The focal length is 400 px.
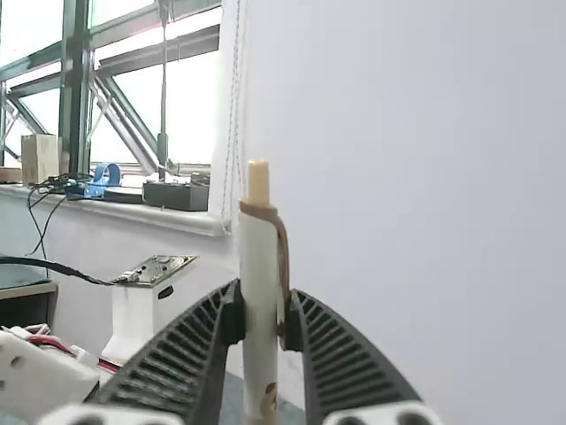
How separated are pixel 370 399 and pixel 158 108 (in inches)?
45.98

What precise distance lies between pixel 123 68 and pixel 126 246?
587mm

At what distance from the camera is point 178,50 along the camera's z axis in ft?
3.427

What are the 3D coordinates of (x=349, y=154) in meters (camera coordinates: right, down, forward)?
(0.088, -0.088, 0.595)

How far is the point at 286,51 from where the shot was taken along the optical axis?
0.669m

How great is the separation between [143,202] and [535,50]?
810mm

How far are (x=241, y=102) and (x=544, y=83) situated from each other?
0.480m

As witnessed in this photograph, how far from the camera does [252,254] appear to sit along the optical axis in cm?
11.9

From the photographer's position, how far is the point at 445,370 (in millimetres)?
501

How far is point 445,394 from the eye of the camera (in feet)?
1.647

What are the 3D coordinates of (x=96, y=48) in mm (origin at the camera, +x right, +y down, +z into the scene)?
(-620, -527, 1279)

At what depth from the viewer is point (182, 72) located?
1.052 metres

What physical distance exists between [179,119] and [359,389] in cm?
107.9

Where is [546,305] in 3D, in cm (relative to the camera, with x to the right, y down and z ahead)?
(28.5, 10.3, 44.8)

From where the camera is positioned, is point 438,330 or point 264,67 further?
point 264,67

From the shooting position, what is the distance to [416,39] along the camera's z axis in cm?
53.3

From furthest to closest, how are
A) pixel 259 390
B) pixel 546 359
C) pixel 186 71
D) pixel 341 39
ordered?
1. pixel 186 71
2. pixel 341 39
3. pixel 546 359
4. pixel 259 390

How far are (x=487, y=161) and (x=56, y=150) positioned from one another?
4.448 feet

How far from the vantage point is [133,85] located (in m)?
1.194

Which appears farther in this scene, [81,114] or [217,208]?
[81,114]

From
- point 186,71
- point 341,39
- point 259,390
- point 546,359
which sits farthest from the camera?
point 186,71

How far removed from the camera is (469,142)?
1.619ft

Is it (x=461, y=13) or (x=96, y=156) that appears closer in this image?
(x=461, y=13)
